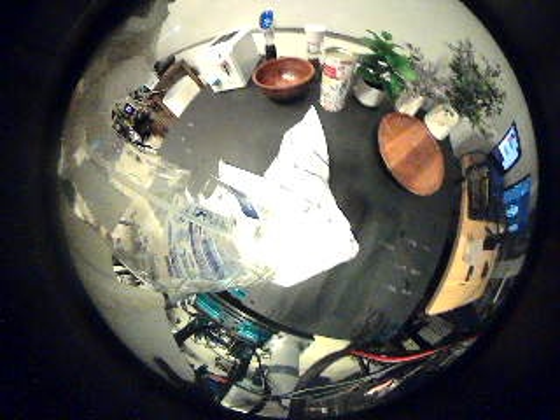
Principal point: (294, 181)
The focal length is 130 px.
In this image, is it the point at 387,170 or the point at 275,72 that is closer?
the point at 387,170

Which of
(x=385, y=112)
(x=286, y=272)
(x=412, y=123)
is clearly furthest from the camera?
(x=385, y=112)

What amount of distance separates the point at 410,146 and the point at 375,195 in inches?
7.19

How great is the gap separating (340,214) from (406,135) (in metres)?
0.310

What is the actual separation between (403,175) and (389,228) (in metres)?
0.137

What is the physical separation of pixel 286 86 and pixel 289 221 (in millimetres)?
322

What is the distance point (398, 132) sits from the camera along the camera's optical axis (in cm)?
30.8

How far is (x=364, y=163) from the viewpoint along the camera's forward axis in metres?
0.325

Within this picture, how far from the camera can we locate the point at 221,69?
12.80 inches

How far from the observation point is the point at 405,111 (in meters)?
0.319

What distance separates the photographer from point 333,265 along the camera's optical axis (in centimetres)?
23.1

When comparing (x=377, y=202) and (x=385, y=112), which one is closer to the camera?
(x=377, y=202)

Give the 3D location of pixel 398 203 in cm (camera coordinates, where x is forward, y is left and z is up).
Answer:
(29.0, -26.1, -7.0)

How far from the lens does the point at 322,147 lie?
12.32 inches

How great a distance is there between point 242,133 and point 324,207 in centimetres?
31.4

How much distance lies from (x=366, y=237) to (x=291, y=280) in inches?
7.76

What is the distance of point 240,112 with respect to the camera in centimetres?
39.0

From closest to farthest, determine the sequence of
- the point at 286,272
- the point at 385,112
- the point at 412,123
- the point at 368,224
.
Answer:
1. the point at 286,272
2. the point at 368,224
3. the point at 412,123
4. the point at 385,112

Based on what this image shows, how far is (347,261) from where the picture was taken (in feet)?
0.860

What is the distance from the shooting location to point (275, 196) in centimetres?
28.0

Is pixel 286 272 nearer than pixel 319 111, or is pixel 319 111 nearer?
pixel 286 272

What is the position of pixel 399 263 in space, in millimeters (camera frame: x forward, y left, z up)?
(246, -264, -226)

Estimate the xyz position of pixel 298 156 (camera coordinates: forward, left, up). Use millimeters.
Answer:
(304, 2, 48)
